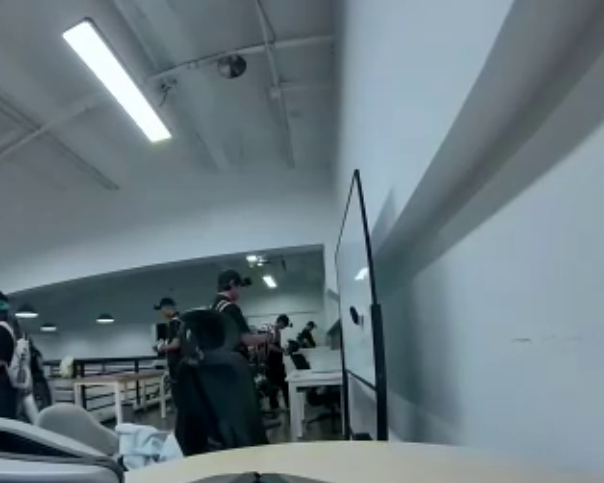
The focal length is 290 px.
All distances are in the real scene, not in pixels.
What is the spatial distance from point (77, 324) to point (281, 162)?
175.49 inches

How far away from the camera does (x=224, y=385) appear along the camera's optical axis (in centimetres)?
83.2

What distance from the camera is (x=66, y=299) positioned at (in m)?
4.267

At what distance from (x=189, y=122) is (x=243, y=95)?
27.61 inches

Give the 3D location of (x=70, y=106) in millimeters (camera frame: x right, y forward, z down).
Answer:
(-2253, 2435, -1534)

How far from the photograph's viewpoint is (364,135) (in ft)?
5.538

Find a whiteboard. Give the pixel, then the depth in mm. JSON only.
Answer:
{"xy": [356, 312], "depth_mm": 1348}

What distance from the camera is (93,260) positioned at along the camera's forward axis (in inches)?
137.72

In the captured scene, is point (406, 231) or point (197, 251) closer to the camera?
point (406, 231)

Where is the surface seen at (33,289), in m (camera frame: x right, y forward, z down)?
(-4.208, 3.435, 0.490)

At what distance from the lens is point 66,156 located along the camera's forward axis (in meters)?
2.915

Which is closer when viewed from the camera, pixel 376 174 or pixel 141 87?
pixel 376 174

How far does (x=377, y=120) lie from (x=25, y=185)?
4.764m

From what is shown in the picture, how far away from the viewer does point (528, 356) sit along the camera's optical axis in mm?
593

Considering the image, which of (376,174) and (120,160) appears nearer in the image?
(376,174)

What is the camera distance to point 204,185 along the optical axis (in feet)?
12.277

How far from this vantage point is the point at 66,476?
69 millimetres

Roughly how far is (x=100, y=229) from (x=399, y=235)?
397.4 cm
